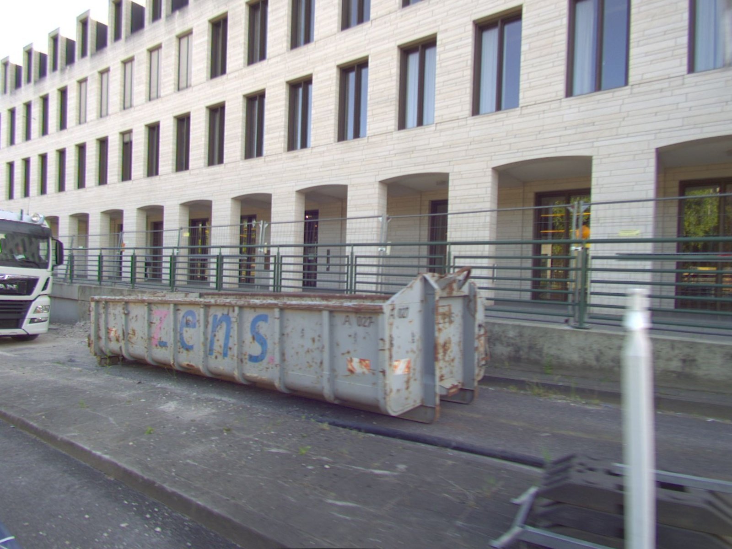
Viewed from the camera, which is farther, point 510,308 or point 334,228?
point 334,228

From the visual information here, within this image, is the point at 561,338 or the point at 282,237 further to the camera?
the point at 282,237

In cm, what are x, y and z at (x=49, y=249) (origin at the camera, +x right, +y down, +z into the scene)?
(-860, -68, 1174)

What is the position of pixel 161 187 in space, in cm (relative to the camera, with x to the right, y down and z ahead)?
(-984, -408, 2122)

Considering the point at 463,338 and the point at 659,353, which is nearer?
the point at 463,338

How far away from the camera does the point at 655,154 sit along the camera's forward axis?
1049cm

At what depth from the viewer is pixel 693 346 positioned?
5.80 m

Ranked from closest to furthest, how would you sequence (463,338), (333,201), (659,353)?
1. (463,338)
2. (659,353)
3. (333,201)

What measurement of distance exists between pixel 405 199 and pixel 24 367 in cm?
1303

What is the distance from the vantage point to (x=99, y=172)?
24.8 meters

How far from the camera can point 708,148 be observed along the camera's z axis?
1115 cm

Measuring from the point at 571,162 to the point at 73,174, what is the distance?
26.5m

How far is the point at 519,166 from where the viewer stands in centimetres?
1303

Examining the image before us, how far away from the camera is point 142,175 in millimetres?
22090

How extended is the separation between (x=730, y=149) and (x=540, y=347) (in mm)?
8294

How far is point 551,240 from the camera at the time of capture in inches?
275

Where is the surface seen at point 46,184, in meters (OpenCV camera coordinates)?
(-20.35, -5.57, 27.56)

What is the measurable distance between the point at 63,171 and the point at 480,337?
101 feet

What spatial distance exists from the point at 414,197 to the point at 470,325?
39.3 feet

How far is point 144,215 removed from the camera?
22752 mm

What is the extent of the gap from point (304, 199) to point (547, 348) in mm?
11969

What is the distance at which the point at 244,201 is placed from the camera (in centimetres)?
1957

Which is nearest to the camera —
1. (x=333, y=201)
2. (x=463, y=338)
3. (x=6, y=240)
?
(x=463, y=338)
